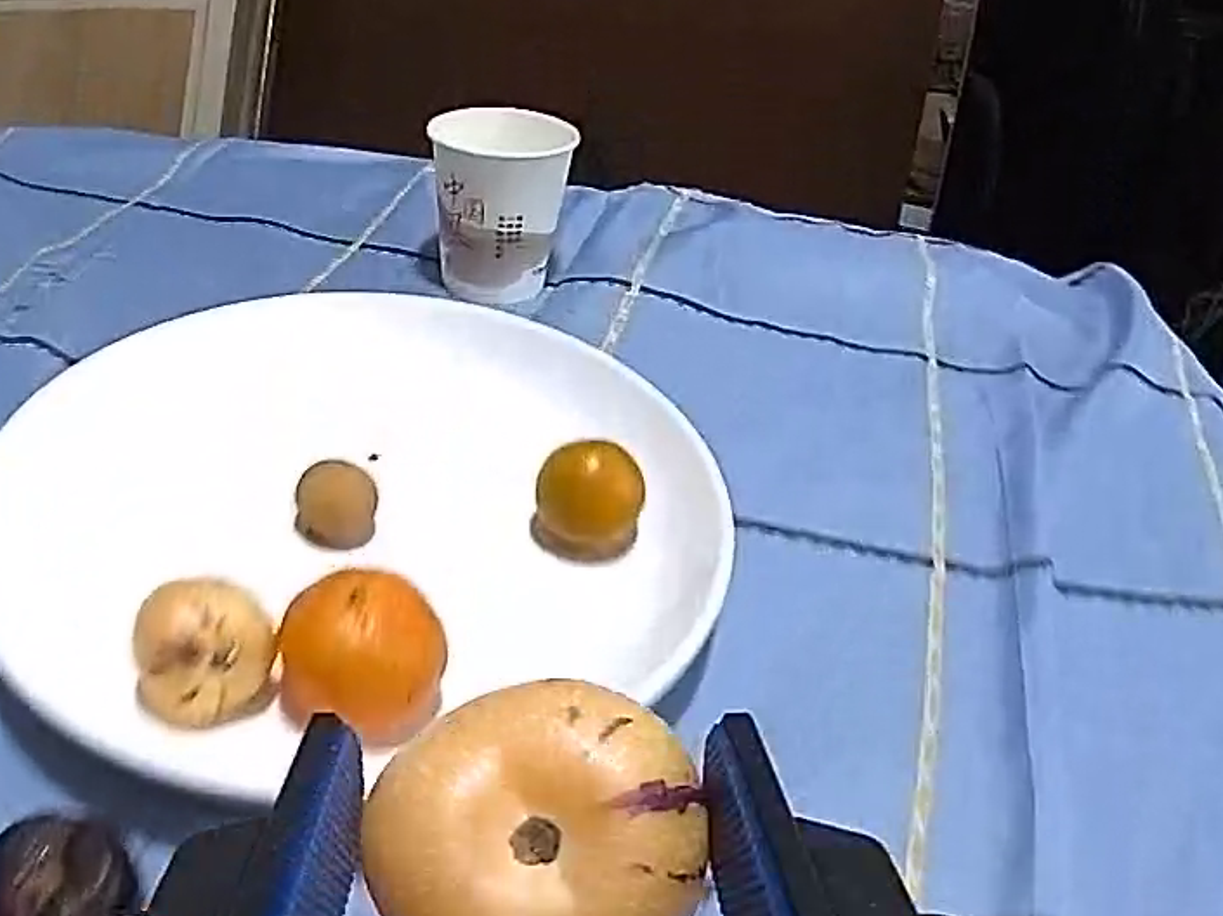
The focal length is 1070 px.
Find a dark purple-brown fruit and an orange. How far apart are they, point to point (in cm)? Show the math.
Dark purple-brown fruit: at (61, 876), depth: about 23.2 cm
Orange: at (359, 641), depth: about 27.9 cm
Gap across the image: about 8.9 cm
Depth gap = 27.9 - 23.2 = 4.7 cm
Straight-line distance = sqrt(gap across the image^2 + depth gap^2) = sqrt(8.9^2 + 4.7^2) = 10.1 cm
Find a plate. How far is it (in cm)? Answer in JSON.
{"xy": [158, 460], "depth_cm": 38.6}
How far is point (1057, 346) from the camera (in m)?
0.530
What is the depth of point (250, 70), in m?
1.278
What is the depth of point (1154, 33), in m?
0.976
